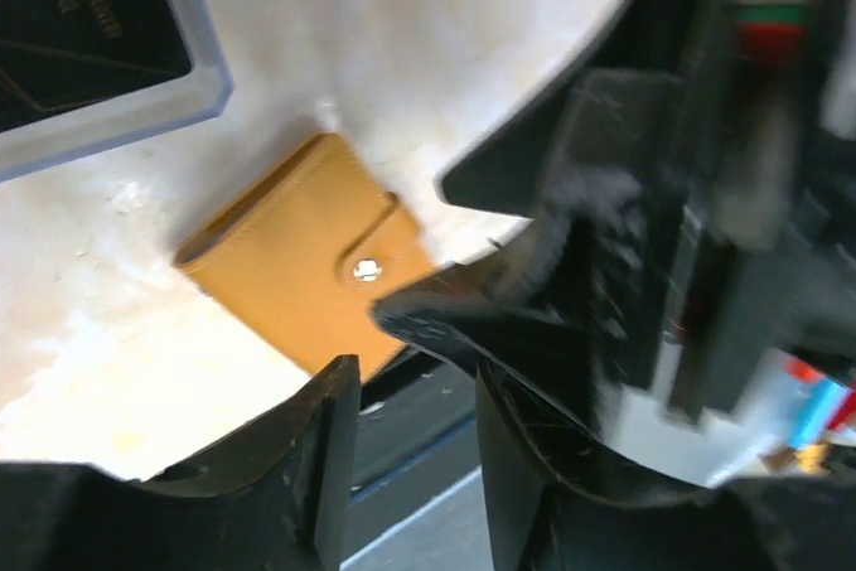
Counting only the direction the gripper points, the dark credit cards at column 35, row 51 is ahead of the jaw tips by 4 cm.
The lateral offset of the dark credit cards at column 35, row 51 from the gripper fingertips is 9 cm left.
